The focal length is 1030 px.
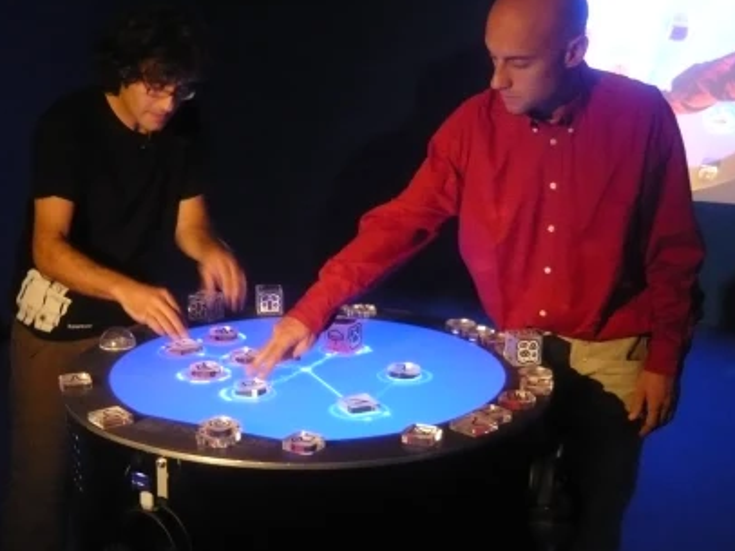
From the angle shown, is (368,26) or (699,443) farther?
(368,26)

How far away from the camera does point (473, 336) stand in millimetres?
2088

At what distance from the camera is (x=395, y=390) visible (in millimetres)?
1782

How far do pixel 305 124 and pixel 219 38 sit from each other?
0.71 metres

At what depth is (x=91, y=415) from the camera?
5.13 ft

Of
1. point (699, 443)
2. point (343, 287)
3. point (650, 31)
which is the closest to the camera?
point (343, 287)

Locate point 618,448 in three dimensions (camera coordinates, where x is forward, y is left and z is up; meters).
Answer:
(2.19, -0.53, -0.37)

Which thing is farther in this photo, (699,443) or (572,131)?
(699,443)

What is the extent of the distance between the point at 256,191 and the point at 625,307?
439 cm

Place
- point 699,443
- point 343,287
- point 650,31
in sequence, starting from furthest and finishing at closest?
point 650,31 > point 699,443 > point 343,287

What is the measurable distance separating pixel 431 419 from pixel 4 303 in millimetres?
3854

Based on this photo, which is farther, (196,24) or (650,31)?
(650,31)

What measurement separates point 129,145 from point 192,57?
265 mm

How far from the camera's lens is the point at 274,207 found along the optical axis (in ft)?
21.0

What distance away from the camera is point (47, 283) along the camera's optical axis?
87.5 inches

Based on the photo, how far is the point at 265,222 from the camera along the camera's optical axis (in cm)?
638

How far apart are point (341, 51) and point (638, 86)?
14.0 feet

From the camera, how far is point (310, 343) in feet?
6.43

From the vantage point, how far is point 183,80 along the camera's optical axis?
2.17 metres

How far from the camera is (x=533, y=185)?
6.89 ft

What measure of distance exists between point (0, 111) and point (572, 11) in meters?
3.66

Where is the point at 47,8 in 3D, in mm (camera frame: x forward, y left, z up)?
(5069, 1571, 1309)

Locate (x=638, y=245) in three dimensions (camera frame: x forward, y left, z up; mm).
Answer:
(2171, -563, 61)
